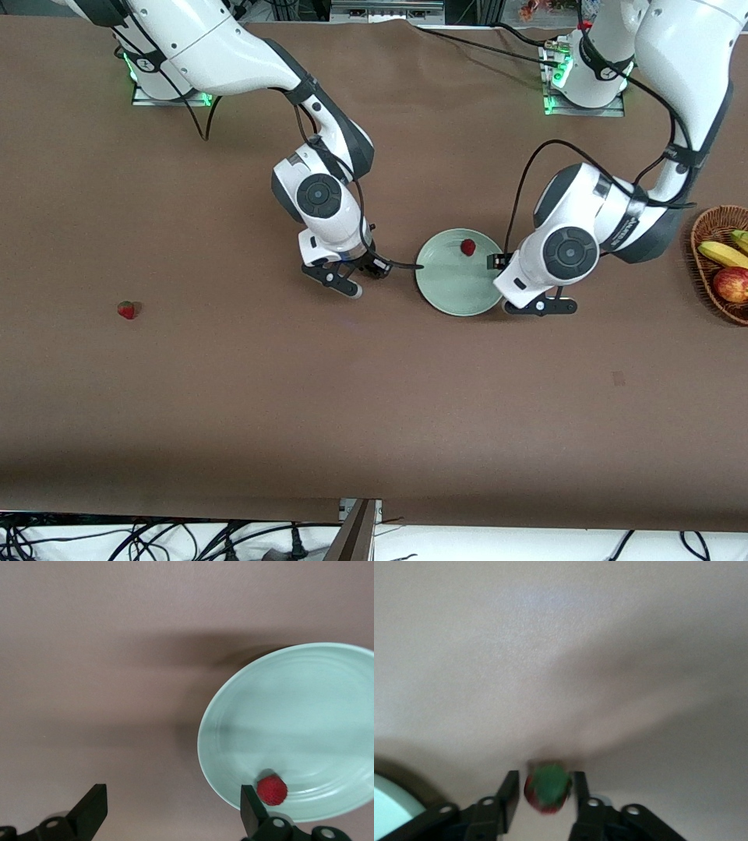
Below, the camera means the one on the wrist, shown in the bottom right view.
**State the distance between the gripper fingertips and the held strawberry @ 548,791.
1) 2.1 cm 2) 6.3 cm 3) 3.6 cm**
1

